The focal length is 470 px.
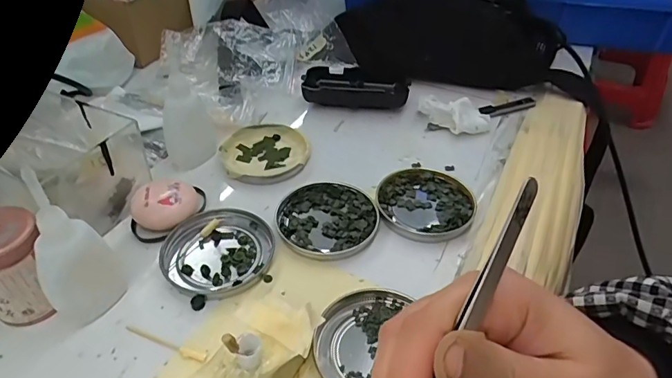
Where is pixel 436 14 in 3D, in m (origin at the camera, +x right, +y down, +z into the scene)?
(0.126, -0.219, 0.592)

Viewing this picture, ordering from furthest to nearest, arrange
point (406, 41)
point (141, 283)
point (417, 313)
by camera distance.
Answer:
point (406, 41), point (141, 283), point (417, 313)

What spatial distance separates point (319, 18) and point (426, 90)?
17.4cm

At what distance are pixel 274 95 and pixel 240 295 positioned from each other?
0.851ft

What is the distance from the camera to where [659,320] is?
0.215 m

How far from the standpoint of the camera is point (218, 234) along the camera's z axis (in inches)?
14.25

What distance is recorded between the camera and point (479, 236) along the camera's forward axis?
0.364 metres

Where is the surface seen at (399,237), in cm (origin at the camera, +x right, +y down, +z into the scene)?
(4.9, 3.8, 36.5)

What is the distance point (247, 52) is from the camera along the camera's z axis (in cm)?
53.5

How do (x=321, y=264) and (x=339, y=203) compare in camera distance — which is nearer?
(x=321, y=264)

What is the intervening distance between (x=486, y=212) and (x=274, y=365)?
0.725 ft

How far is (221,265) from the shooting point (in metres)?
0.339

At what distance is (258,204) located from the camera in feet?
1.294

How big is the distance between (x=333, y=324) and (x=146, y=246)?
0.155m

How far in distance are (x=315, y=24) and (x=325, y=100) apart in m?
0.132

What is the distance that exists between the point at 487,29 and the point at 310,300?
1.296 feet

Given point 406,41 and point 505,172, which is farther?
point 406,41

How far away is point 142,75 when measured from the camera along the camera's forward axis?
55.9cm

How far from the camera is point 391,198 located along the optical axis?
0.393 meters

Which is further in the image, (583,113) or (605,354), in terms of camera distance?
(583,113)

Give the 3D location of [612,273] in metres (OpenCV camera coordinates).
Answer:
(0.692, 0.211, 1.186)

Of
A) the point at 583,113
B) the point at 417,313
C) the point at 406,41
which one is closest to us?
the point at 417,313

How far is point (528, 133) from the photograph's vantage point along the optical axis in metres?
0.463
